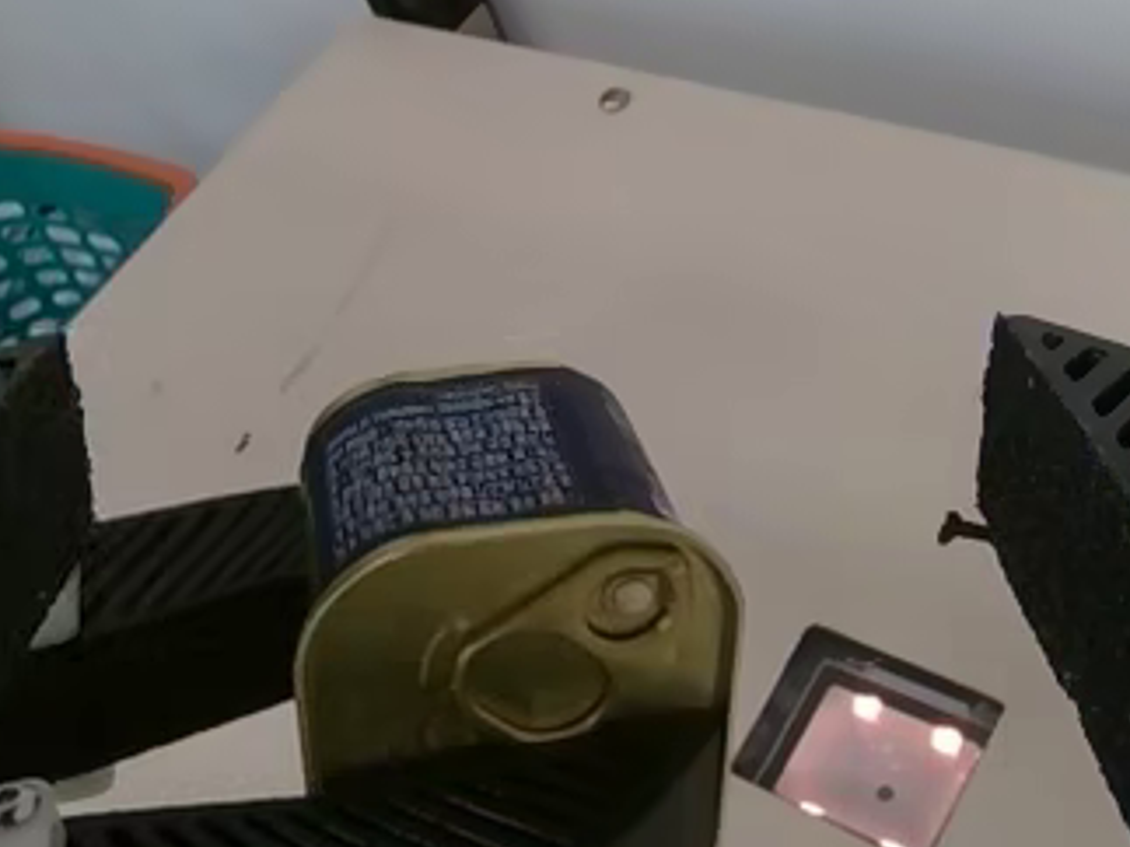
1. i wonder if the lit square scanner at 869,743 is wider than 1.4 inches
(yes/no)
yes
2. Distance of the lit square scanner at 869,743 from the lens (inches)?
around 15.2 inches
